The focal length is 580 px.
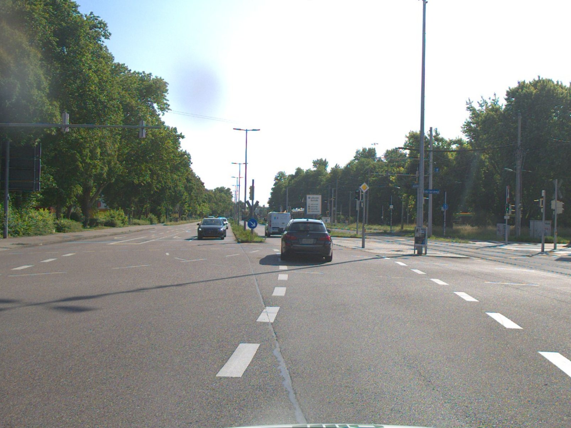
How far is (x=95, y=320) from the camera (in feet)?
28.8

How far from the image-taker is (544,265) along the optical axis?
23571 mm

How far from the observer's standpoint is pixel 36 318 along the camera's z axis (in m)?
9.03

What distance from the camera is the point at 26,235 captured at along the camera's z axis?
127 feet

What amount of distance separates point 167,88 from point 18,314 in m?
60.2

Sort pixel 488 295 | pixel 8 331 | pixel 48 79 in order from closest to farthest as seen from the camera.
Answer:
pixel 8 331 → pixel 488 295 → pixel 48 79

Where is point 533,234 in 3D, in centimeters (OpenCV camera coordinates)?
(2216, 178, 5074)

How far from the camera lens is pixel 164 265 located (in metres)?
19.1

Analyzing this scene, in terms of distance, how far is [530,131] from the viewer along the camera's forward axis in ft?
224

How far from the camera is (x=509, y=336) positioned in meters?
7.92

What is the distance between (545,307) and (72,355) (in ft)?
28.1

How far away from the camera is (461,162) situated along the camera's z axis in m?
73.3

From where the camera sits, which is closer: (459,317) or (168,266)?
(459,317)

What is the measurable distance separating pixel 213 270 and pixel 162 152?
54565mm

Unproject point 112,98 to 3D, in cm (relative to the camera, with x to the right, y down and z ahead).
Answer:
(-1321, -839, 4442)

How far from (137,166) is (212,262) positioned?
5214 cm

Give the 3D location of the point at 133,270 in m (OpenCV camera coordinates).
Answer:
(-4.47, 1.59, 17.21)

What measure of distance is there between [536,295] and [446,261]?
11.1m

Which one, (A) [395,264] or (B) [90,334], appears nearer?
(B) [90,334]

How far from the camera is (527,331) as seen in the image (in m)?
8.36

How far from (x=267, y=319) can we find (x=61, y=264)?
1291 centimetres

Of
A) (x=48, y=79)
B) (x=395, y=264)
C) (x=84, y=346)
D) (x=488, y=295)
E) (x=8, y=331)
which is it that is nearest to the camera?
(x=84, y=346)
